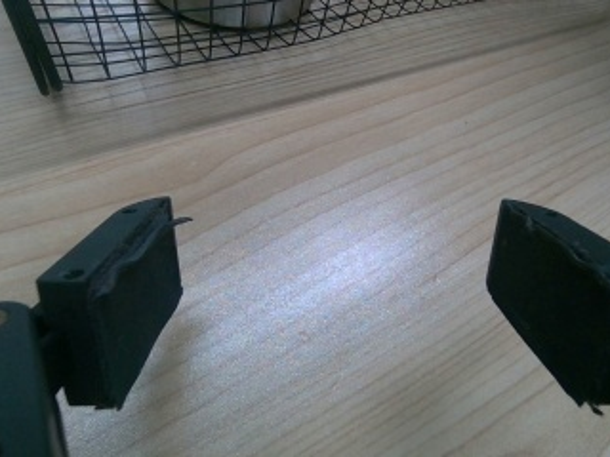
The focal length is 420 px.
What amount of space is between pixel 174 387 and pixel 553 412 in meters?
0.11

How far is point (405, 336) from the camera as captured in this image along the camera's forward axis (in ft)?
0.42

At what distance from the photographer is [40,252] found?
0.12m

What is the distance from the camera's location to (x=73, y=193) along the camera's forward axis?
0.447ft

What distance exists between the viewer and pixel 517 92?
206 mm

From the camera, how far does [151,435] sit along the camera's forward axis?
0.339 feet

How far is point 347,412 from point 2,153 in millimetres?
140

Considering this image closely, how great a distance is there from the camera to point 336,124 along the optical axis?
0.17m

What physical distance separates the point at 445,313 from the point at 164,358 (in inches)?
3.41

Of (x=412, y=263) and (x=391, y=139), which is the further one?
(x=391, y=139)

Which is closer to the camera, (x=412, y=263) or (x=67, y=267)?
(x=67, y=267)

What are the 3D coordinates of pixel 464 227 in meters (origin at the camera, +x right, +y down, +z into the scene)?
(0.059, 0.000, 0.154)

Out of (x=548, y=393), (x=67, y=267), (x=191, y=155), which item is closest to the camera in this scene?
(x=67, y=267)

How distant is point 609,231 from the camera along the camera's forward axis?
165 millimetres

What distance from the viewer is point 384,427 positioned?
0.368 feet

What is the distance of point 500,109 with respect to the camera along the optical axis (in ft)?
0.64

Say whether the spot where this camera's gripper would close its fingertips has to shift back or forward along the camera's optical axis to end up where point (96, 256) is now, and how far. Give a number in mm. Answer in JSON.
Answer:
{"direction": "back", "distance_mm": 34}

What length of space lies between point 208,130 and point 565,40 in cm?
22.1

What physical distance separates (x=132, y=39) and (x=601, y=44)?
26.6 centimetres

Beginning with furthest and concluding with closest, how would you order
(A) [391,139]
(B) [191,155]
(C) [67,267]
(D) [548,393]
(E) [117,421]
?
1. (A) [391,139]
2. (B) [191,155]
3. (D) [548,393]
4. (E) [117,421]
5. (C) [67,267]

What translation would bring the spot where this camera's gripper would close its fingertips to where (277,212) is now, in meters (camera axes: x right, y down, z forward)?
(-0.015, -0.001, 0.037)

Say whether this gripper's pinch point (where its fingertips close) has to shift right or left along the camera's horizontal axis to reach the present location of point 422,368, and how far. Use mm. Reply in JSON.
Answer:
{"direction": "right", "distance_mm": 29}

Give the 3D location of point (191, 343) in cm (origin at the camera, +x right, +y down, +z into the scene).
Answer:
(-3.2, 3.2, 11.7)

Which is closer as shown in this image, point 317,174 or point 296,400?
point 296,400

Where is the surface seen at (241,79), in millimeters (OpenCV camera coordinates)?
(-27, -64, 178)

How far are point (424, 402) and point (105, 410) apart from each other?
85 millimetres

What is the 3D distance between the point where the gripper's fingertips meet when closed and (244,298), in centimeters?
4.0
